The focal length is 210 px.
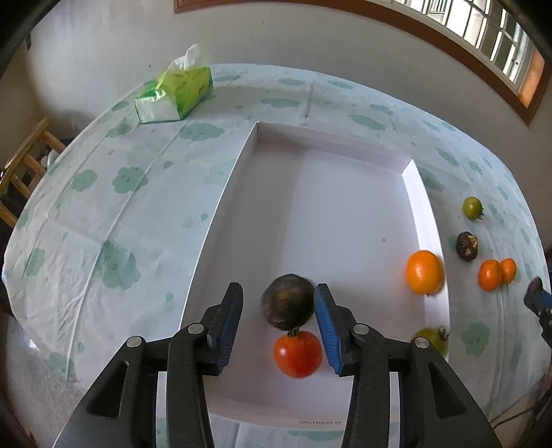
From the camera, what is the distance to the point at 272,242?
185 millimetres

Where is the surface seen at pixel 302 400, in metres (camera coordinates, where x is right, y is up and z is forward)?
(0.019, -0.125, 0.121)

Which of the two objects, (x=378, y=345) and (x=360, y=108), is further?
(x=360, y=108)

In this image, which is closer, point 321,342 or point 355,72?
point 321,342

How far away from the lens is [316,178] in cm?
22.7

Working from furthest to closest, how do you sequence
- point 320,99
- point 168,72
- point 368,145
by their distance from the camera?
1. point 320,99
2. point 168,72
3. point 368,145

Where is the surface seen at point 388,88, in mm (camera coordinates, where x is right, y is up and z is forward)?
(401, 518, 550)

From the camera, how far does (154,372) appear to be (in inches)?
2.41

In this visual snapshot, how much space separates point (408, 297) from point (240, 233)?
168 mm

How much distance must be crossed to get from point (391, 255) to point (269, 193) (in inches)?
5.40

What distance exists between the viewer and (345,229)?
0.20 metres

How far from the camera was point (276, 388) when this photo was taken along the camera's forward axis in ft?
0.41

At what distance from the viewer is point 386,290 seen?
0.553 feet

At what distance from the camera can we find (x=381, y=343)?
6.6 cm

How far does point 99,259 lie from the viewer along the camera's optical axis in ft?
0.54

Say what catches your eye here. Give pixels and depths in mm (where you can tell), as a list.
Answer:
- dark round fruit [288,301]: 131 mm
- red tomato [298,354]: 114 mm
- green tomato [433,339]
- white tray [322,212]: 204 mm
- orange [424,272]: 147 mm

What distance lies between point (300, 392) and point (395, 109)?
1.798 ft

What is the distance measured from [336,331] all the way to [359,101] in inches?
17.97
